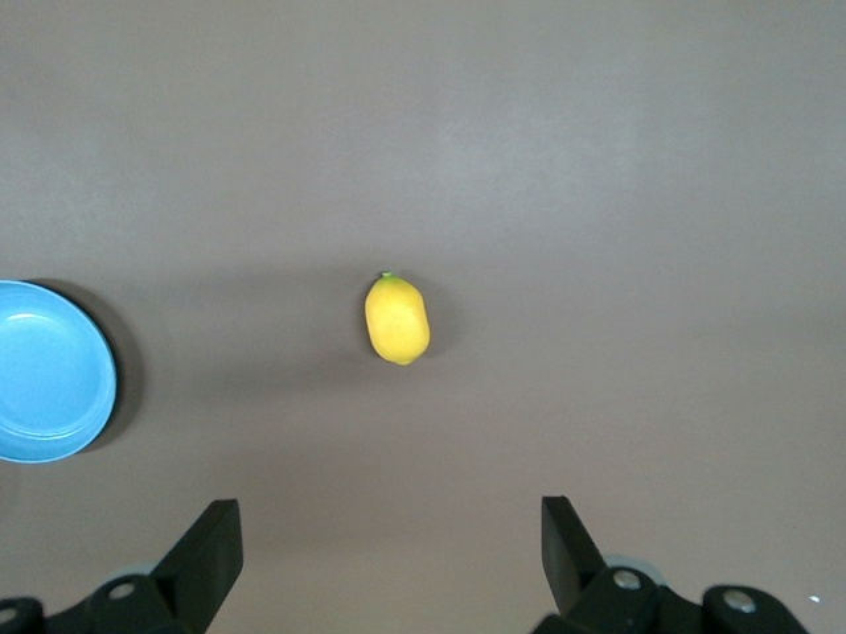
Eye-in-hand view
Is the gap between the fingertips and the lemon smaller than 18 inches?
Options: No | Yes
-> Yes
